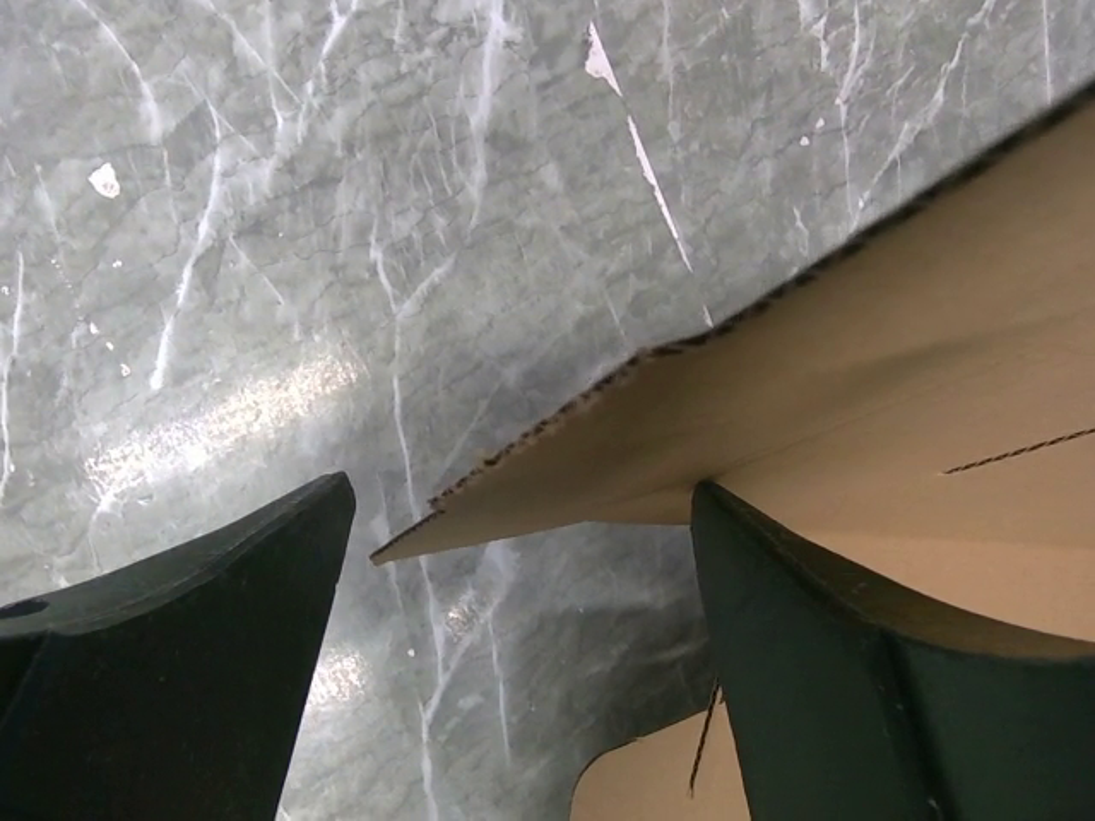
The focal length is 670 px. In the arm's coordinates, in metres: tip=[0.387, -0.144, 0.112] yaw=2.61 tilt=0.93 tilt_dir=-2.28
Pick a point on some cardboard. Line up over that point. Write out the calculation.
Cardboard: pixel (637, 782)
Spot straight below the gripper: (468, 469)
Error right in the image ≈ 0.067 m
Error up in the image ≈ -0.122 m
Image right, in the arm's axes = (cos(yaw), sin(yaw)) = (cos(2.61), sin(2.61)) = (-0.862, 0.507)
Image up, in the arm's axes = (-sin(yaw), cos(yaw)) = (-0.507, -0.862)
Move = error right · image right + error up · image up = 0.067 · (-0.862, 0.507) + (-0.122) · (-0.507, -0.862) = (0.004, 0.139) m
Goal = tip + move = (0.387, -0.144) + (0.004, 0.139) = (0.391, -0.005) m
Length of the move = √(0.004² + 0.139²) = 0.139 m
Already lined up (within 0.02 m)? 0.139 ≥ 0.02, so no
